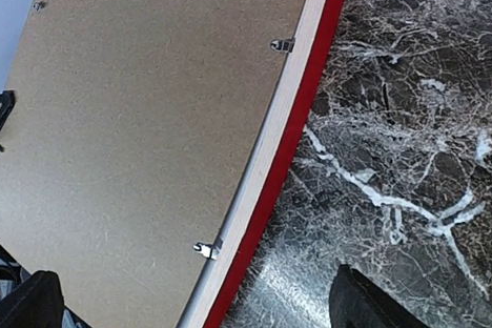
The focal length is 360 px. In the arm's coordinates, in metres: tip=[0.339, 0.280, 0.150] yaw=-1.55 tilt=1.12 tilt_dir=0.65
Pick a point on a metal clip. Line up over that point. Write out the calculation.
Metal clip: at (209, 251)
Spot straight below the gripper: (383, 257)
Error right in the image ≈ -0.133 m
Error up in the image ≈ 0.010 m
Image right, in the arm's axes = (cos(yaw), sin(yaw)) = (cos(-1.55), sin(-1.55)) = (0.021, -1.000)
Image up, in the arm's axes = (-sin(yaw), cos(yaw)) = (1.000, 0.021)
Move = error right × image right + error up × image up = -0.133 × (0.021, -1.000) + 0.010 × (1.000, 0.021) = (0.007, 0.133) m
Goal = tip + move = (0.339, 0.280) + (0.007, 0.133) = (0.346, 0.413) m
Length of the move = √(0.007² + 0.133²) = 0.133 m
Lined up to begin with (within 0.02 m)? 0.133 ≥ 0.02, so no
